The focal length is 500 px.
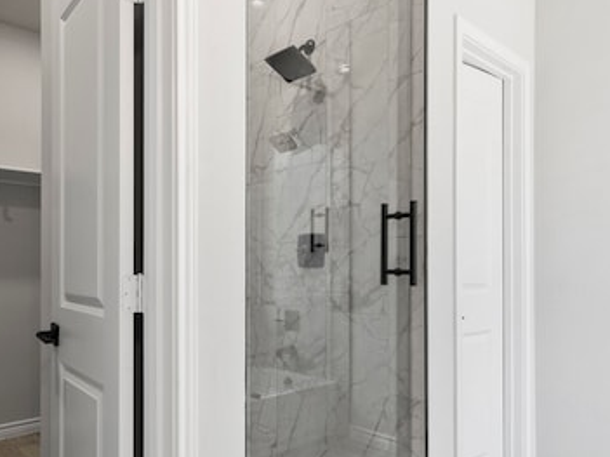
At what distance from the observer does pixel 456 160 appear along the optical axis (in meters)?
2.22

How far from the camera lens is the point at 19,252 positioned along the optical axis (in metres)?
3.16

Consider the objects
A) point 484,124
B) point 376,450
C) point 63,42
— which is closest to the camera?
point 63,42

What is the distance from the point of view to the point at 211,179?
122cm

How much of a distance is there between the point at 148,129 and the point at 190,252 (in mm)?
322

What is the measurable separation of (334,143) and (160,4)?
4.26 ft

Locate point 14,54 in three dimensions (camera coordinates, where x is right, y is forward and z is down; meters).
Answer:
(-1.99, 3.25, -1.20)

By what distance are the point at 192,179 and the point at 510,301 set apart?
208cm

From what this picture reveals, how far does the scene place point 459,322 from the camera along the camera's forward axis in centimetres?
225

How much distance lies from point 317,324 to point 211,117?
4.50 feet

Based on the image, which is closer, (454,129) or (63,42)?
(63,42)

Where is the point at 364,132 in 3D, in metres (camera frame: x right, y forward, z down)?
(0.23, 2.31, -0.41)

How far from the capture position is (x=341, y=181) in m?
2.35

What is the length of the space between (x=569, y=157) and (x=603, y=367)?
40.1 inches

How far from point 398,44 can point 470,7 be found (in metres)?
0.42

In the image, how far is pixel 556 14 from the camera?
9.42 feet

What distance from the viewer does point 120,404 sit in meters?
1.15

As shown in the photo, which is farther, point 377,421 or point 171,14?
point 377,421

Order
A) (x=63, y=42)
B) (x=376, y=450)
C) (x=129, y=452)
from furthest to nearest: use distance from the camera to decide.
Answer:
(x=376, y=450) → (x=63, y=42) → (x=129, y=452)

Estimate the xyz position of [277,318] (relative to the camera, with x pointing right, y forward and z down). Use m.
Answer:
(-0.14, 2.30, 0.42)

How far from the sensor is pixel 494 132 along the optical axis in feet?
9.12

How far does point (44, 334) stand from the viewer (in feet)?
5.16

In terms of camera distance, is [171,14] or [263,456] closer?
[171,14]
